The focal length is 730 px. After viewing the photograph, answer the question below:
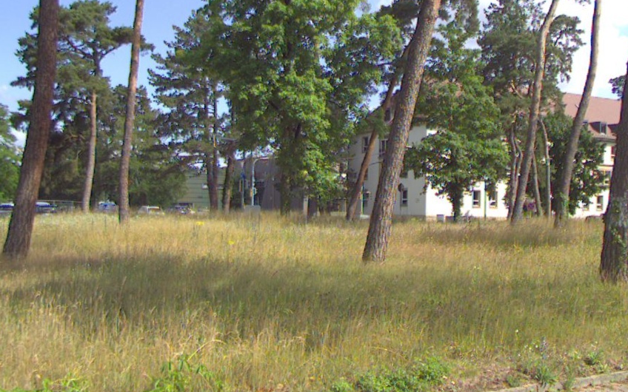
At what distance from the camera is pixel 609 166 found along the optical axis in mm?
11169

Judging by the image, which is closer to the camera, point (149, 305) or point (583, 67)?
point (149, 305)

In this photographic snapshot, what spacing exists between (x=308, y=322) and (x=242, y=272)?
3751mm

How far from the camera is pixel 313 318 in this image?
22.1 ft

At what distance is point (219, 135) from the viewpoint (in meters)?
66.3

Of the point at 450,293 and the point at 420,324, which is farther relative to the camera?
the point at 450,293

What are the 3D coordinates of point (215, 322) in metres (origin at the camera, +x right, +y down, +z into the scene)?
(-0.97, 1.20, 7.17)

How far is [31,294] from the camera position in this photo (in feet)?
25.6

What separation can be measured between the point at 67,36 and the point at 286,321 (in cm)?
4069

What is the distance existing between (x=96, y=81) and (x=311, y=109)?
12.0 meters

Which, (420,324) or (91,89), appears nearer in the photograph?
(420,324)

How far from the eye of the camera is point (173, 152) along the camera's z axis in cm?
6987

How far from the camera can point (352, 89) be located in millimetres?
42493

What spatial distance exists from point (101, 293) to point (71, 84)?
34.0 metres

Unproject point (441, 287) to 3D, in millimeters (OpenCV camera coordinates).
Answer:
(1755, 1219, 10184)

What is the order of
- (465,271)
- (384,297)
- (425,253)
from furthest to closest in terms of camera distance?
(425,253) > (465,271) > (384,297)

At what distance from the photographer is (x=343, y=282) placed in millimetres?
10135

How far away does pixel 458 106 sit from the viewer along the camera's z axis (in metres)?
46.9

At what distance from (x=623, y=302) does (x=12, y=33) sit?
3993cm

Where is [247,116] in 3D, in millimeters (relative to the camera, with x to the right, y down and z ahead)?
(-3757, -4343, 41301)

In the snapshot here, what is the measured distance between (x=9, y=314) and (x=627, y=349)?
5.87 metres

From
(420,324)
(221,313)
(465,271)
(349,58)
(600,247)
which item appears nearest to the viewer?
(420,324)

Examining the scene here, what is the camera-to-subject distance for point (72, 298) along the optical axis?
7.12m
